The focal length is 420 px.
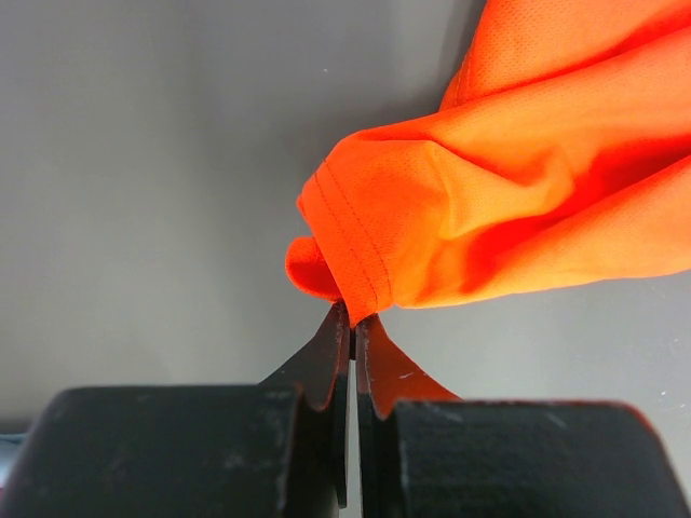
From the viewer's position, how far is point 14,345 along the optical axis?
24.4 centimetres

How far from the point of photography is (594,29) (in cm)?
16.3

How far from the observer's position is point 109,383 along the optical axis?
260 mm

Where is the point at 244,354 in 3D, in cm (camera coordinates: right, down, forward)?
(-6.4, 5.7, 25.2)

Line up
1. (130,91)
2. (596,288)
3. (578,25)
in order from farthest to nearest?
(596,288) > (130,91) > (578,25)

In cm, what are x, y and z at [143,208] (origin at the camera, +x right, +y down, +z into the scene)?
(-10.3, -2.5, 20.8)

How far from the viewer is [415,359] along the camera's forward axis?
0.26 m

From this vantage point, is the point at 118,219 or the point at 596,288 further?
the point at 596,288

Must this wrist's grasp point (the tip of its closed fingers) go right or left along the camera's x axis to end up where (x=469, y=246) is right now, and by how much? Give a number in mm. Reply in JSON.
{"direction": "right", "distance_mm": 51}

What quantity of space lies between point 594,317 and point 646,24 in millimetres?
153

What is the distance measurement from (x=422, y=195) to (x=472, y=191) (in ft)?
0.09

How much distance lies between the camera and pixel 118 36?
0.17m

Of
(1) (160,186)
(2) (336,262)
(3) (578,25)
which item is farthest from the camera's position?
(1) (160,186)

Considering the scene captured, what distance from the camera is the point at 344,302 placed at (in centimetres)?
13.1

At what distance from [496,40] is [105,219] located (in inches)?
7.76

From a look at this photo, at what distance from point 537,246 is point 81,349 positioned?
255mm

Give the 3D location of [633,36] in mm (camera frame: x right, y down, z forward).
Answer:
(112, -89, 166)

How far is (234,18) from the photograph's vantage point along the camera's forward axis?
0.560 feet

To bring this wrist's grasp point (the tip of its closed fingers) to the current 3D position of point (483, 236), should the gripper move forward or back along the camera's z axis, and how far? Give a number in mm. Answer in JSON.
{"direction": "forward", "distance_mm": 36}

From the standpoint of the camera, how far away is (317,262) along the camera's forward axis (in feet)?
0.51

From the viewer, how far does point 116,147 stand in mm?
193

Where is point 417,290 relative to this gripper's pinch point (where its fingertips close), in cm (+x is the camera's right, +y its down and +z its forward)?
(2.6, -0.6, 2.2)

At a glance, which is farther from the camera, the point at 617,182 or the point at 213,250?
the point at 213,250

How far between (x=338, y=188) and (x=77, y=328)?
0.19 m

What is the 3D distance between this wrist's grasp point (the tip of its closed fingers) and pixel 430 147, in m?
0.07

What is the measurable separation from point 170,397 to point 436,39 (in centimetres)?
18.3

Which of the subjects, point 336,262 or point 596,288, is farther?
point 596,288
